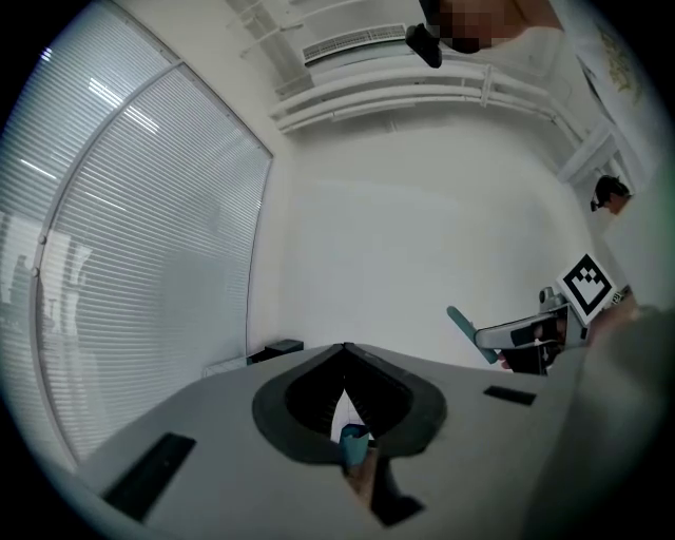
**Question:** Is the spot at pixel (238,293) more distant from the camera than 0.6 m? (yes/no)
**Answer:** yes

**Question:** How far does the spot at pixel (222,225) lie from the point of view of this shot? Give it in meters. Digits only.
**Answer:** 0.789

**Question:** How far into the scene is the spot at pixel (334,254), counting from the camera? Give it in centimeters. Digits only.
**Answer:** 111.3

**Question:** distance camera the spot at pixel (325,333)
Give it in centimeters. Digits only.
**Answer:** 102.4

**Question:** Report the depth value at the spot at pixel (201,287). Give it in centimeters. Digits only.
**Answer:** 66.6

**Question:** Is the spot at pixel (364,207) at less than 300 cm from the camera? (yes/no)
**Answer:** yes

